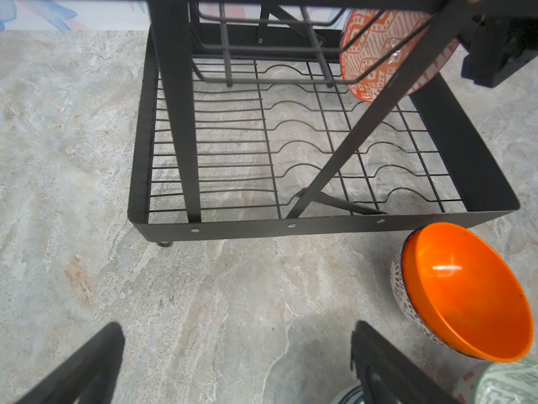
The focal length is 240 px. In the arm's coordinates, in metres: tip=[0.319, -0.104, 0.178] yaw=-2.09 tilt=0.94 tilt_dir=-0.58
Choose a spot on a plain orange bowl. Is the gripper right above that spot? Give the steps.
Plain orange bowl: pixel (463, 293)
Spot straight below the gripper: (222, 331)
Gap right in the image ≈ 0.254 m
Gap up in the image ≈ 0.032 m
Image right, in the arm's axes = (cos(yaw), sin(yaw)) = (cos(-2.09), sin(-2.09)) = (-0.496, -0.868)
Image up, in the arm's axes = (-sin(yaw), cos(yaw)) = (0.868, -0.496)
Move = gap right · image right + gap up · image up = 0.254 · (-0.496, -0.868) + 0.032 · (0.868, -0.496) = (-0.098, -0.236) m
Target = tip + move = (0.319, -0.104) + (-0.098, -0.236) = (0.221, -0.340) m
Distance to move = √((-0.098)² + (-0.236)²) = 0.256 m
Lined up (within 0.02 m)? 0.256 ≥ 0.02, so no
